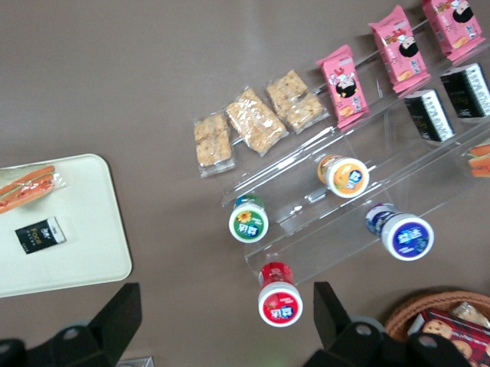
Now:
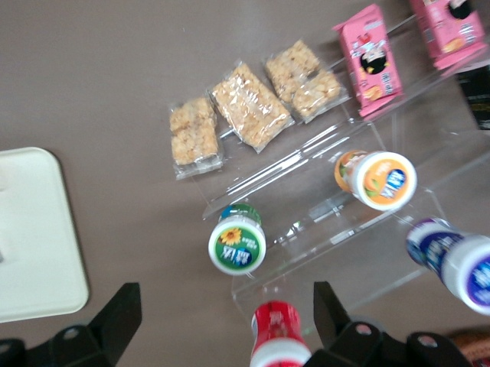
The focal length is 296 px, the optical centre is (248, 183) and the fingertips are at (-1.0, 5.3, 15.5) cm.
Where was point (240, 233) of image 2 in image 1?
[251, 214]
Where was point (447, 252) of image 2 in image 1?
[384, 224]
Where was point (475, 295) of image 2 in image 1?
[400, 250]
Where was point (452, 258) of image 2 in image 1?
[386, 227]
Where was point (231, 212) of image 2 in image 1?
[243, 201]
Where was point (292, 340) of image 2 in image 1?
[286, 283]
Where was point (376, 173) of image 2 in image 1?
[342, 172]
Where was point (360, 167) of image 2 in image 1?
[331, 169]
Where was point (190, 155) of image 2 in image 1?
[211, 159]
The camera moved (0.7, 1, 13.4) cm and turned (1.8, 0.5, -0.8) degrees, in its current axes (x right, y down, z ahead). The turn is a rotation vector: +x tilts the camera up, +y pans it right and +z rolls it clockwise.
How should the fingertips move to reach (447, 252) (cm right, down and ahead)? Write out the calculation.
In image 1: (384, 224)
Lens distortion: small
Corrected for the turn = (384, 224) rotated by (-1.8, -0.5, 0.8) degrees = (381, 235)
Shift in x = 381 - 447 = -66 px
Pixels from centre = 381 - 248 = 133 px
Depth = (focal length * move right - pixels from centre * move ahead) / shift = (296 * 0.7 - 133 * 13.4) / (-66) = (207.2 - 1782.2) / (-66) = -1575 / (-66) = 23.9 cm
Right of the camera: about 16.3 cm
Down from the camera: about 5.6 cm
From the fingertips = (right, down, depth) - fingertips = (16.3, 5.6, 23.9) - (-1.0, 5.3, 15.5) = (17.3, 0.3, 8.4) cm
Between the fingers? no
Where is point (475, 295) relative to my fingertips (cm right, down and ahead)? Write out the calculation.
In image 1: (400, 250)
Lens distortion: small
Corrected for the turn = (400, 250) rotated by (-1.8, -0.5, 0.8) degrees = (397, 262)
Shift in x = 397 - 475 = -78 px
Pixels from centre = 397 - 248 = 149 px
Depth = (focal length * move right - pixels from centre * move ahead) / shift = (296 * 0.7 - 149 * 13.4) / (-78) = (207.2 - 1996.6) / (-78) = -1789.4 / (-78) = 22.9 cm
Right of the camera: about 17.8 cm
Down from the camera: about 8.8 cm
From the fingertips = (right, down, depth) - fingertips = (17.8, 8.8, 22.9) - (-1.0, 5.3, 15.5) = (18.8, 3.5, 7.4) cm
Between the fingers? no
